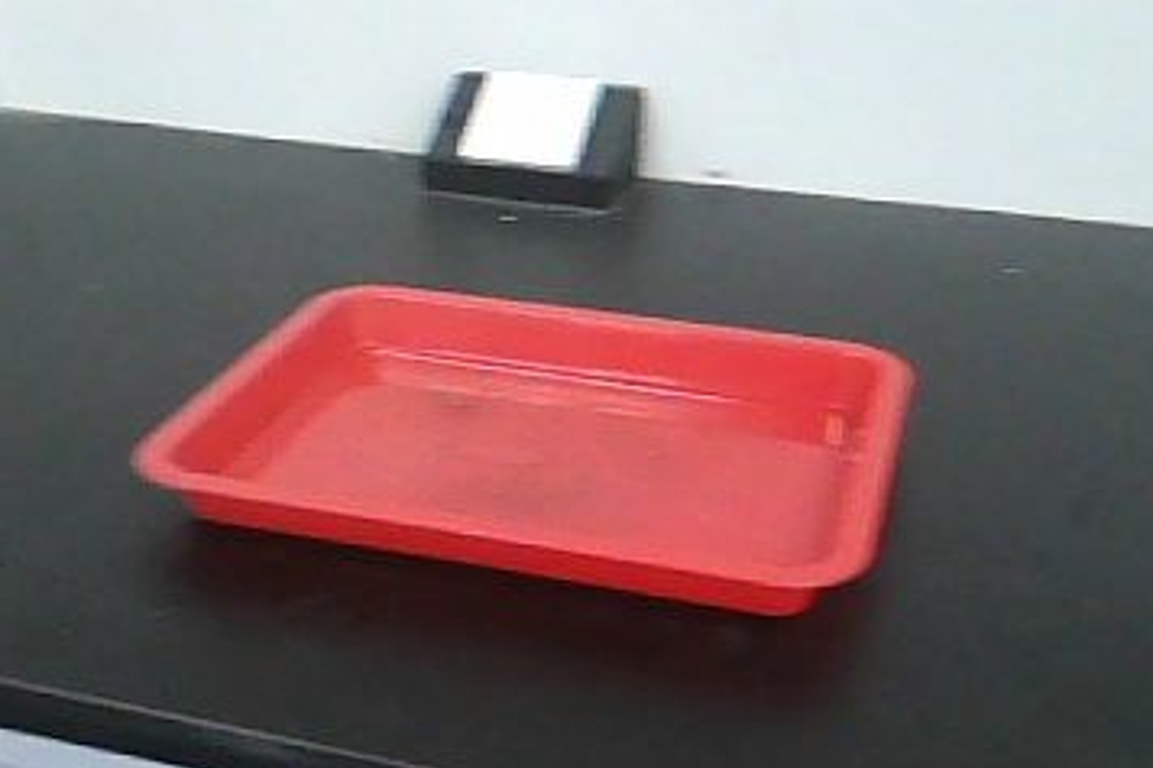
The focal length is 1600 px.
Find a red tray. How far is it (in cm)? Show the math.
Pixel: (655, 455)
Edges: (215, 379), (886, 491)
Size in the image = √((886 - 215)² + (491 - 379)²) = 680 px
Physical size ≈ 33.8 cm
Distance from the camera = focal length · physical size / size in the image = 1600 · 33.8 / 680 = 79.5 cm
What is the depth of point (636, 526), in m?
0.749
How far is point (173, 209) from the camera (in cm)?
115.8
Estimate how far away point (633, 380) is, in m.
0.888
